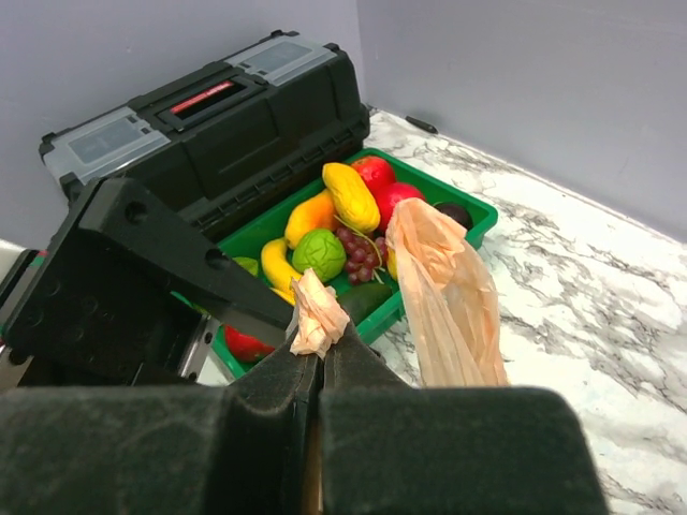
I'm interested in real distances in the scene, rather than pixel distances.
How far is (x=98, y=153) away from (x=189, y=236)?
41.1cm

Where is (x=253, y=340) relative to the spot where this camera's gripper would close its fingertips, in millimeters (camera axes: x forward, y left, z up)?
(315, 96, -69)

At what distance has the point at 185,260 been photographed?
0.149m

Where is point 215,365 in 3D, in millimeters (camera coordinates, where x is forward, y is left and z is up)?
(512, 160, -129)

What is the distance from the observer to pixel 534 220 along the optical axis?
601 mm

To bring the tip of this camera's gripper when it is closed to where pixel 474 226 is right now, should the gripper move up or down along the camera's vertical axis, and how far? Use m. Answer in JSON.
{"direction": "up", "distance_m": 0.060}

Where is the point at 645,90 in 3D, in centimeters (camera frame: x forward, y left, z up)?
(48.5, -34.8, 19.7)

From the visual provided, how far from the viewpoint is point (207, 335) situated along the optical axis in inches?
8.04

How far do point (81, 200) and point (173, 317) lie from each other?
6.6 centimetres

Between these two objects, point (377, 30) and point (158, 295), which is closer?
point (158, 295)

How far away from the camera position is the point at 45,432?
32 mm

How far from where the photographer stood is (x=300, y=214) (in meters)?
0.582

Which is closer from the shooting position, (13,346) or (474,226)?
(13,346)

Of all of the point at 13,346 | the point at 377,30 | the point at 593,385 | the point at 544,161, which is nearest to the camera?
the point at 13,346

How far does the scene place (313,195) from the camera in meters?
0.621

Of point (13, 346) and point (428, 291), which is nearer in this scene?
point (13, 346)

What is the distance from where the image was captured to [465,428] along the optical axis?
0.104ft

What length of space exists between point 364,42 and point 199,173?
49.3cm

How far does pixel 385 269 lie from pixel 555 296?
209 mm

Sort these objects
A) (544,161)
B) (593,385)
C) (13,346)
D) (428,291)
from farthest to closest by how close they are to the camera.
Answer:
(544,161), (593,385), (428,291), (13,346)

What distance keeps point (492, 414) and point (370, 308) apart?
0.443 metres

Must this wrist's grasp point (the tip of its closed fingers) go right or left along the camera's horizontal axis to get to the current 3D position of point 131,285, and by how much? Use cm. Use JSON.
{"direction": "left", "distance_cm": 7.3}

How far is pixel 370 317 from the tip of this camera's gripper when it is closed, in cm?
30.7

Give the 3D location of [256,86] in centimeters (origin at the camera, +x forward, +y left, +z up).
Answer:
(53.6, 11.5, 22.2)

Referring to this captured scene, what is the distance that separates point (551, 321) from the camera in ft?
1.608

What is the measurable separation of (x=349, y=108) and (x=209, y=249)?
498mm

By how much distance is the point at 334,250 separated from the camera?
0.535 m
